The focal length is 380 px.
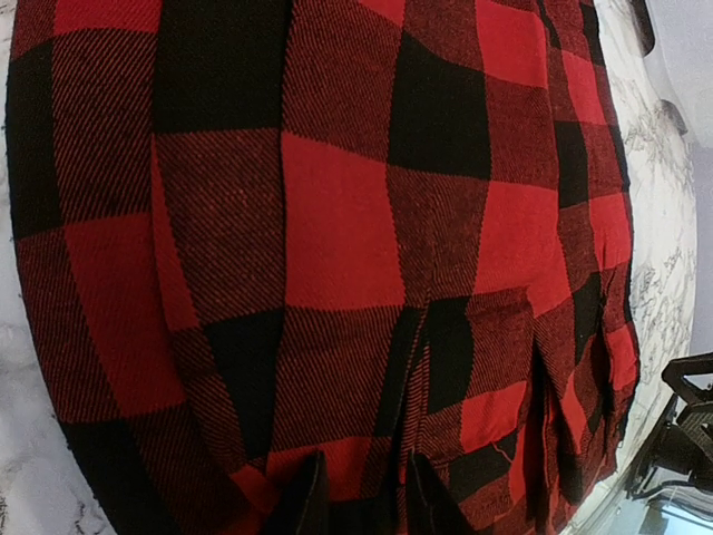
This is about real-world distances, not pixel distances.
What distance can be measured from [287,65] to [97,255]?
55 millimetres

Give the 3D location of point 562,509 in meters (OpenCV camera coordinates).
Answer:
(0.108, 0.128, 0.158)

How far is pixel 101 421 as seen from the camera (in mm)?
61

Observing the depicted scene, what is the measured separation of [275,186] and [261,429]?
0.054 metres

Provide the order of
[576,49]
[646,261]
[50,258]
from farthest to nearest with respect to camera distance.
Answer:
[646,261] → [576,49] → [50,258]

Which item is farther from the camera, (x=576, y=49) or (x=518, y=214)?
(x=576, y=49)

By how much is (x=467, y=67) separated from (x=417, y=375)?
95 mm

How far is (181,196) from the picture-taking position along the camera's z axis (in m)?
0.065

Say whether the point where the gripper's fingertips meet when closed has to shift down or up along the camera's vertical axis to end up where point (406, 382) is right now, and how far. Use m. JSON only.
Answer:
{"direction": "up", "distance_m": 0.024}

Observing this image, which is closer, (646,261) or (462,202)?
(462,202)

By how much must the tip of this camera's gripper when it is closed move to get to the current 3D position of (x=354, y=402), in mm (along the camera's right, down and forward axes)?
(-3, -21, -3)

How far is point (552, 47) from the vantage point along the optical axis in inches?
5.35

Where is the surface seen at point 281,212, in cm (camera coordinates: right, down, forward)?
(-1.7, -1.3, 7.5)

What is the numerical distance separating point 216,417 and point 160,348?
0.019 meters

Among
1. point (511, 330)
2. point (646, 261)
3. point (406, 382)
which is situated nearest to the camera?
point (406, 382)

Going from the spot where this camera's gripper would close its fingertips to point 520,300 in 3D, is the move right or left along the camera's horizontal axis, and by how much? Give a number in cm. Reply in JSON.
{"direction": "right", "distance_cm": 5.6}

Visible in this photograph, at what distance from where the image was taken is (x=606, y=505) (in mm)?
283

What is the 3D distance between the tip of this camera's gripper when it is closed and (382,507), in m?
0.017

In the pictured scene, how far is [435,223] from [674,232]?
1.238 ft

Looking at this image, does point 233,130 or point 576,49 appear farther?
point 576,49

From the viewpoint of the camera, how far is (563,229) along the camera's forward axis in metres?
0.140

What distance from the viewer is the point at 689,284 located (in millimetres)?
383

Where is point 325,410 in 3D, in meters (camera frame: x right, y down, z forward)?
(-0.009, 0.033, 0.087)

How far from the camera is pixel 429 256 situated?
0.100m

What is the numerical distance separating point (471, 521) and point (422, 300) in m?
0.098

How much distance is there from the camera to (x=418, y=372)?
102 millimetres

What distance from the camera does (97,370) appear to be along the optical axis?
60 millimetres
